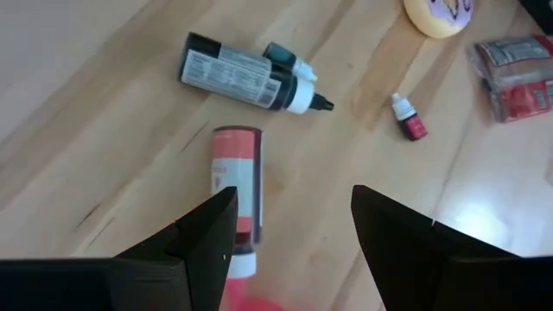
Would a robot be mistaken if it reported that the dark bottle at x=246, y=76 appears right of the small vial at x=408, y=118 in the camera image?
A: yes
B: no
A
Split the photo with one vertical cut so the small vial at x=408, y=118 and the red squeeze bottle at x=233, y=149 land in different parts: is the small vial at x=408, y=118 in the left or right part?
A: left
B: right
B
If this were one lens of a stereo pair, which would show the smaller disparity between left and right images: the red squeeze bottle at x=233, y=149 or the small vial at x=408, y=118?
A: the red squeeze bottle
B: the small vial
B
